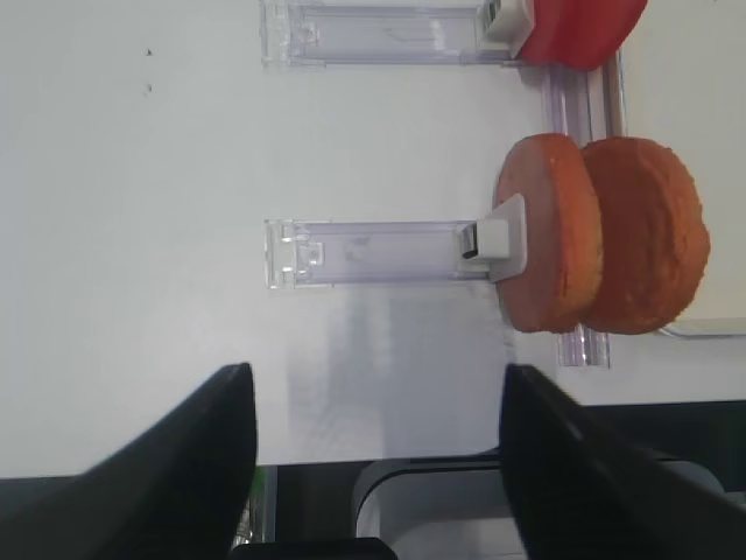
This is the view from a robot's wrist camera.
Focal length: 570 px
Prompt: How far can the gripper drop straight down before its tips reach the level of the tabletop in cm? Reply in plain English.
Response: The tips are 19.6 cm up.

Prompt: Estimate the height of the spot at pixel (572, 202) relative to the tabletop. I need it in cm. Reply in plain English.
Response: Its height is 10.0 cm.

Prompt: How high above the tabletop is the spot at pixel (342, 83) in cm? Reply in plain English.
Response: It's 0.0 cm up.

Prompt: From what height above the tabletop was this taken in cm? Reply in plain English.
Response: The camera is at 31.9 cm.

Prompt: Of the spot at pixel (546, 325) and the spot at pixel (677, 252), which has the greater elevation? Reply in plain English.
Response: It's the spot at pixel (677, 252).

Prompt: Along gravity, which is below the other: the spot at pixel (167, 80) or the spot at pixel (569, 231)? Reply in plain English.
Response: It's the spot at pixel (167, 80).

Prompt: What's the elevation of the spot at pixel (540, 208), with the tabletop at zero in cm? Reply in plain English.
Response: It's 8.1 cm up.

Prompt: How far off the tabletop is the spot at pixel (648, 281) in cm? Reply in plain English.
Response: Its height is 8.5 cm.

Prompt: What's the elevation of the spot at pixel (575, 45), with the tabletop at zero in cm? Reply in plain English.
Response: It's 4.9 cm up.

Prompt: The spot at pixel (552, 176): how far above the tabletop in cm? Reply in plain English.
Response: Its height is 9.5 cm.

